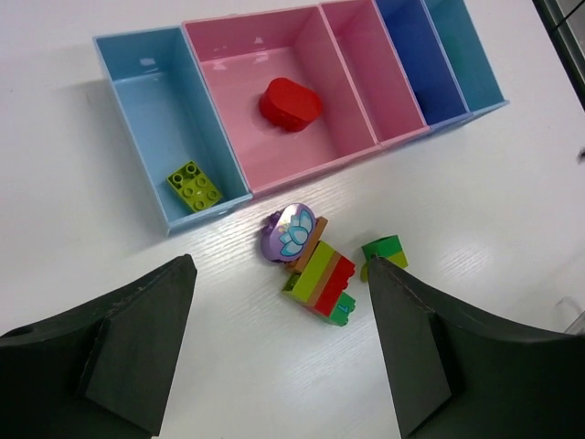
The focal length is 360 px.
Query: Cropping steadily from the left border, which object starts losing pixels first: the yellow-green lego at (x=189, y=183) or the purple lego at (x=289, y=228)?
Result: The yellow-green lego
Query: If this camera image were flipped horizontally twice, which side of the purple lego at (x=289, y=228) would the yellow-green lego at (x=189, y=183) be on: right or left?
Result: Left
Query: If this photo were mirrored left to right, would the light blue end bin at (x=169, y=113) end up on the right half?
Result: Yes
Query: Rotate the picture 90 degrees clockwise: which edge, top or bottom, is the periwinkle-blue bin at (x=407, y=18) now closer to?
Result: Bottom
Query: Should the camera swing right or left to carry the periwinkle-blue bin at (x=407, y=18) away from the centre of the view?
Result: Left
